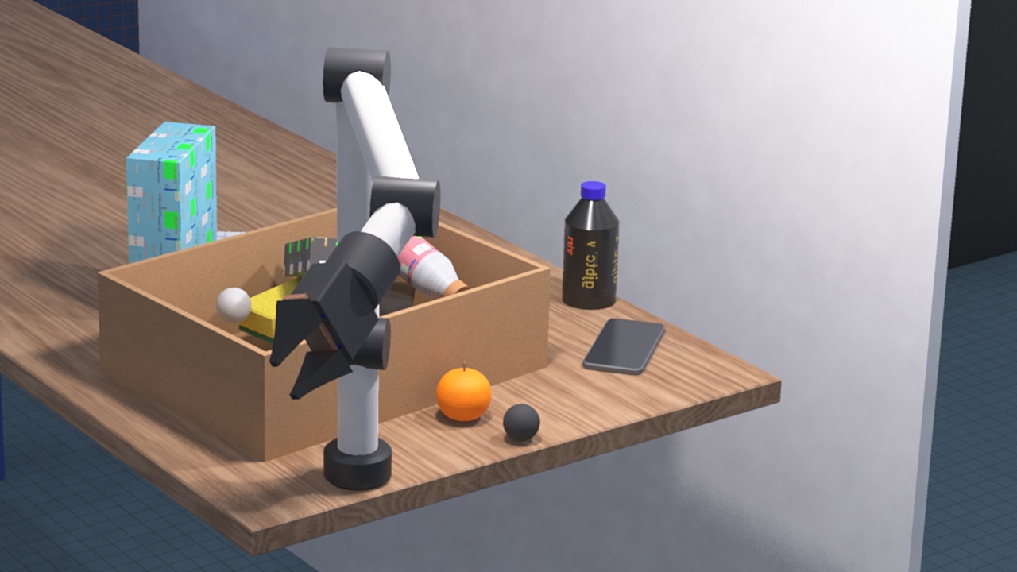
**Question:** The phone at x=624, y=346 is how far from the ball at x=233, y=305?
**Answer:** Somewhere around 0.45 m.

**Question:** quick check: the bottle at x=590, y=251 or the surface at x=554, y=260 closer to cam?
**Answer:** the bottle at x=590, y=251

**Question:** In this picture, how far from the camera is the ball at x=233, y=305?
**Answer:** 3.09 m from the camera.

**Question:** The surface at x=195, y=276 to the bottle at x=590, y=251, how far?
**Answer:** It's about 0.47 m.

